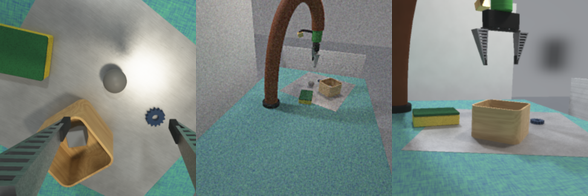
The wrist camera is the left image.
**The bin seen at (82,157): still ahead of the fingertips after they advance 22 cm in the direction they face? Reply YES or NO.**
NO

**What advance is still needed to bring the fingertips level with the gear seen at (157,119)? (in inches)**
5.7 in forward.

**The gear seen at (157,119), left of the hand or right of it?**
I'd say right.

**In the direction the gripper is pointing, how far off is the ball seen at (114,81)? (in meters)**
0.109 m along the approach axis.

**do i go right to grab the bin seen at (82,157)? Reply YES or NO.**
NO

